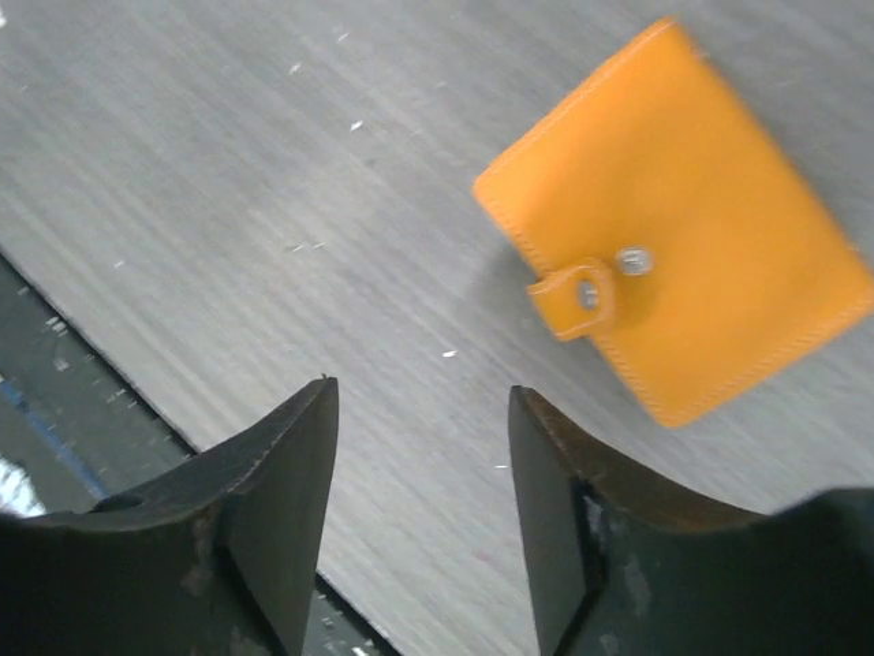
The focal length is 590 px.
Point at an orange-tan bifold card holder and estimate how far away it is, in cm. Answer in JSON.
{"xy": [657, 211], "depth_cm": 17.7}
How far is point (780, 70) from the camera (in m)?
0.177
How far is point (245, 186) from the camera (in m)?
0.250
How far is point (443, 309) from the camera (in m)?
0.230
